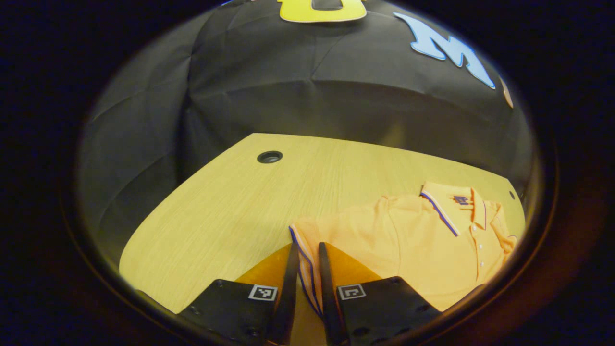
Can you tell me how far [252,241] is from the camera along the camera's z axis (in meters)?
0.163

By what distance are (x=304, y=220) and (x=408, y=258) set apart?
14.7 centimetres

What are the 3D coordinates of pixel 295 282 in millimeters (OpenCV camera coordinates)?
(-8, 79, 78)

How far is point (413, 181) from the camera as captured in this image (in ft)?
0.828

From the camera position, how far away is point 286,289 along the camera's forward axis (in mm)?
68

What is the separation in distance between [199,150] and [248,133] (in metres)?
0.316

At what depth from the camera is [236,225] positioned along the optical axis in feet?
0.595

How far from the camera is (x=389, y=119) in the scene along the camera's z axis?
0.342 metres

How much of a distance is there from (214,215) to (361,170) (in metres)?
0.274

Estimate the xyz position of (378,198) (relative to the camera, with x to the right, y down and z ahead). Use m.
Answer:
(0.111, 0.038, 0.223)

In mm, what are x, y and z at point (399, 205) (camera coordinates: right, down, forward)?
(140, 49, 201)

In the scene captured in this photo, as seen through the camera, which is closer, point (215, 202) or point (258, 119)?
point (215, 202)

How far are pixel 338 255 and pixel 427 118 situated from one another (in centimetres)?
43.3

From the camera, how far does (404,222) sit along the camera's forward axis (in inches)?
6.80

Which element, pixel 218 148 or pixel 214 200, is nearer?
pixel 214 200

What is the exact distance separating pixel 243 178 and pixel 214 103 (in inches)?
18.53

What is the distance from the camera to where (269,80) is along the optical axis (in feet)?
1.217

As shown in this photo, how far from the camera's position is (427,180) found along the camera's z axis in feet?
0.830

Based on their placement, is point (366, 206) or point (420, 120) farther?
point (420, 120)

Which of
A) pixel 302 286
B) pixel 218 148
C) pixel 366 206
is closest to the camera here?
pixel 302 286

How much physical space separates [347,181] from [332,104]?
25.5 centimetres

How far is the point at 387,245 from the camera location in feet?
0.495

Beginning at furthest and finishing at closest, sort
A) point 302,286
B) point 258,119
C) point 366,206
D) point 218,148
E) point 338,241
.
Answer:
point 218,148 > point 258,119 > point 366,206 > point 338,241 > point 302,286
